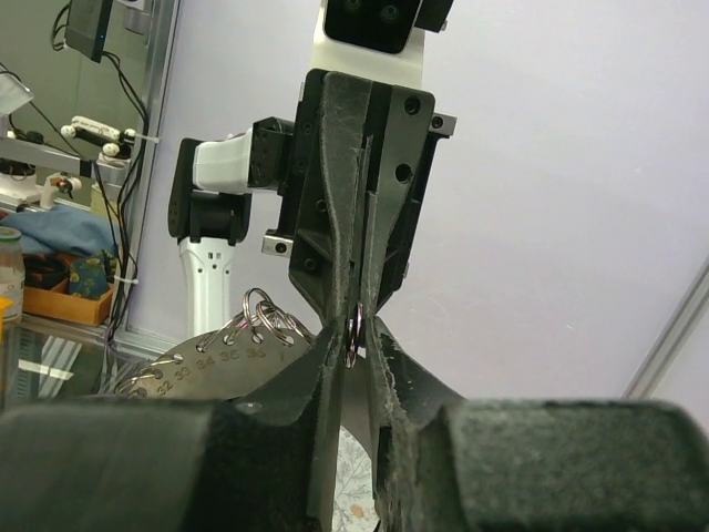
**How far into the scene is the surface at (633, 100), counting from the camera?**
69.8 centimeters

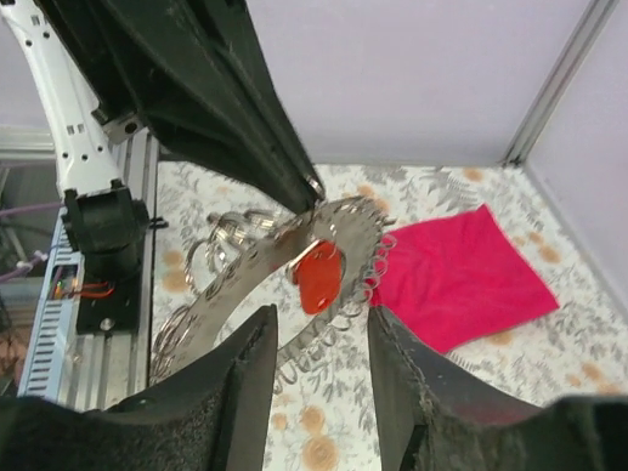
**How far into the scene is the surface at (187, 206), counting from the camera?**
73.7 centimeters

